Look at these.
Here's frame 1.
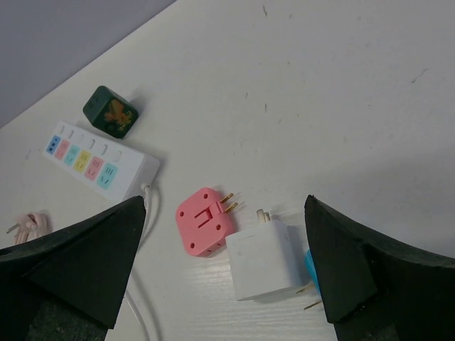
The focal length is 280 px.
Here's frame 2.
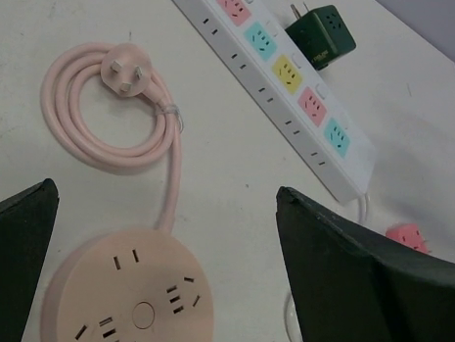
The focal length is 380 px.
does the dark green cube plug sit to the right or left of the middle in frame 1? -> Left.
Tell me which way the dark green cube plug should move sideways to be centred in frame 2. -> Left.
